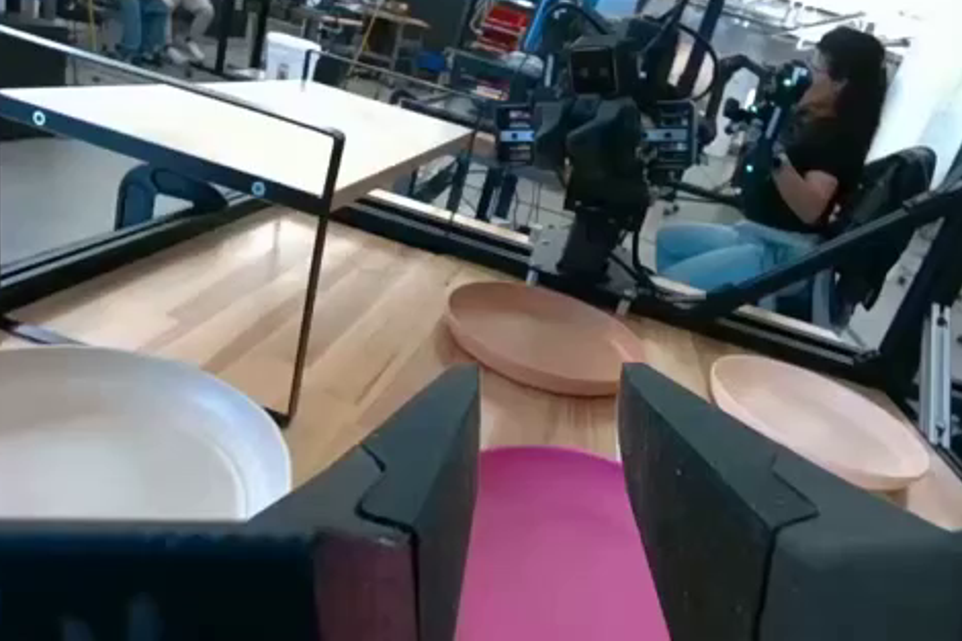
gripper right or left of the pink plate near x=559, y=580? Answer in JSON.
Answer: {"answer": "left"}
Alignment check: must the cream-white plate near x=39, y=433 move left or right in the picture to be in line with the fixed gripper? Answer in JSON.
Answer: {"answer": "right"}
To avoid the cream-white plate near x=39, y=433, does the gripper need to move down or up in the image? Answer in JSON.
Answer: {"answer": "up"}
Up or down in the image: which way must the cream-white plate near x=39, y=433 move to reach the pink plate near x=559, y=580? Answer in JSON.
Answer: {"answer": "down"}
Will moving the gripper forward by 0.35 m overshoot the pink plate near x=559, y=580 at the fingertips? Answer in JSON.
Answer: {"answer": true}
